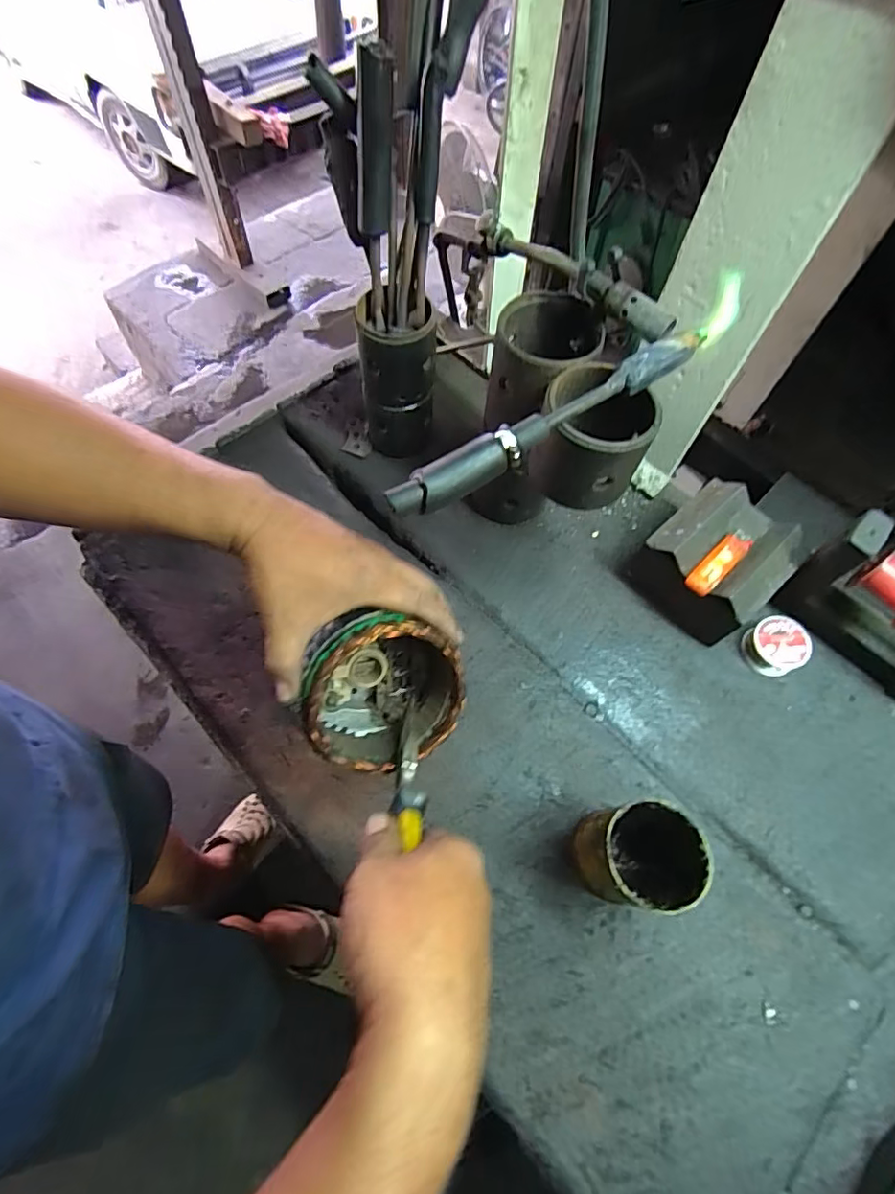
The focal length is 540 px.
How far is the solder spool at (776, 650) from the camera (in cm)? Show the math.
Edge pixels: (739, 646), (813, 646)
Physical span ~ 7.7 cm
Span in the image = 813 - 739 = 74 px
Depth = focal length * physical span / span in the image = 540 * 7.7 / 74 = 56.2 cm
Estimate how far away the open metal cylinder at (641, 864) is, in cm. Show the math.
Edge pixels: (570, 855), (712, 855)
Physical span ~ 11.4 cm
Span in the image = 712 - 570 = 142 px
Depth = focal length * physical span / span in the image = 540 * 11.4 / 142 = 43.4 cm
